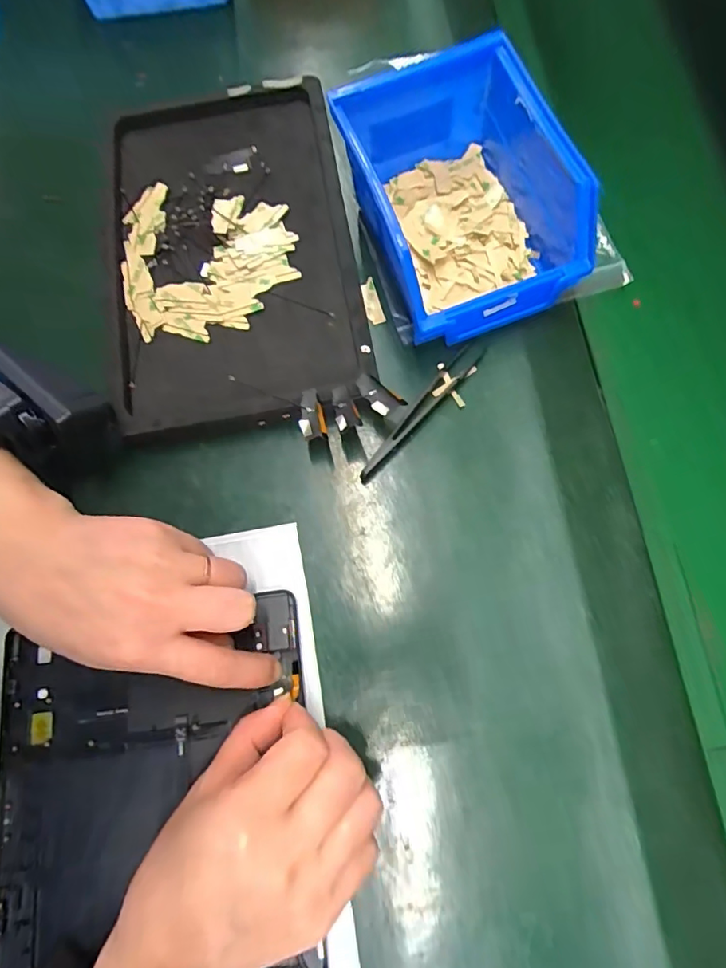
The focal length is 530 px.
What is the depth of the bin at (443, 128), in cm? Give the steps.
Edges: (426, 59), (522, 319)
Actual span across the line of sight ≈ 16.5 cm
Span in pixels = √((522 − 426)² + (319 − 59)²) = 277 px
Distance = focal length × actual span ÷ span in pixels = 530 × 16.5 ÷ 277 = 31.6 cm
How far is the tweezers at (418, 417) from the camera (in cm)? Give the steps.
Edges: (468, 345), (366, 485)
Actual span across the line of sight ≈ 10.2 cm
Span in pixels = √((468 − 366)² + (485 − 345)²) = 173 px
Distance = focal length × actual span ÷ span in pixels = 530 × 10.2 ÷ 173 = 31.2 cm
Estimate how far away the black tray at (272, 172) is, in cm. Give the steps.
Edges: (242, 86), (242, 419)
Actual span across the line of sight ≈ 21.5 cm
Span in pixels = 419 − 86 = 333 px
Distance = focal length × actual span ÷ span in pixels = 530 × 21.5 ÷ 333 = 34.2 cm
